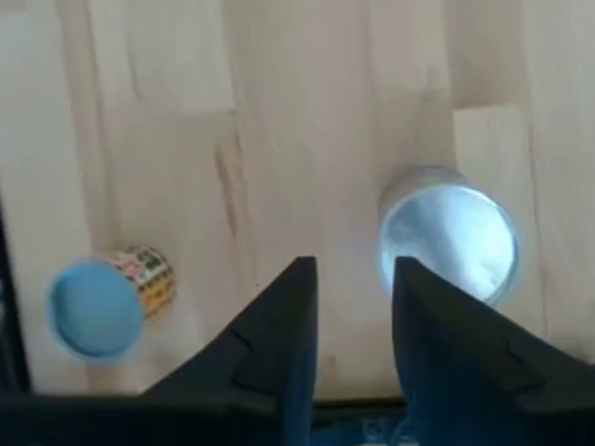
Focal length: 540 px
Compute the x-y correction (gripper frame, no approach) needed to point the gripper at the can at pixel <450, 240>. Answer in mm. right by 57, down by 61
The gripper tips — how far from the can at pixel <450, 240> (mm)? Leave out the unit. 162
